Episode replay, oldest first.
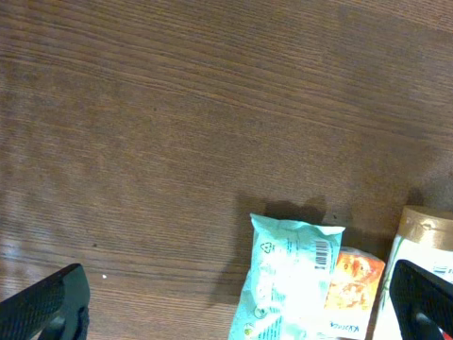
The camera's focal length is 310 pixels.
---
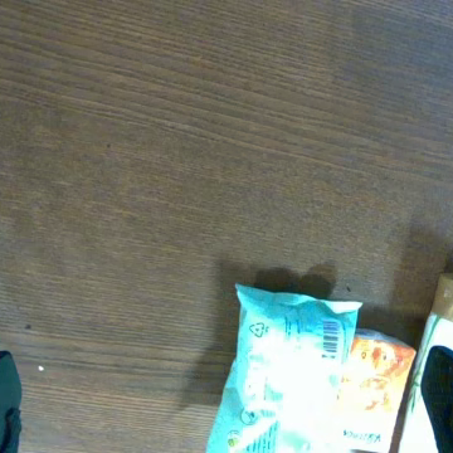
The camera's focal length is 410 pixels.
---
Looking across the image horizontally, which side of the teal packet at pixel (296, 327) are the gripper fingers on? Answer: Left.
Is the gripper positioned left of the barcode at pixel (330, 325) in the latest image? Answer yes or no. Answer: Yes.
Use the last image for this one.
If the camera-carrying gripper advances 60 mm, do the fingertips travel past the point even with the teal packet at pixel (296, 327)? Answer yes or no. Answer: No.
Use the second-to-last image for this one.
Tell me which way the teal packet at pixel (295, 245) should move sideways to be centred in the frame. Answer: Left.
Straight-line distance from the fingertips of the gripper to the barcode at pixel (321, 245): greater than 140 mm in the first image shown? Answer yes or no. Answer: Yes.
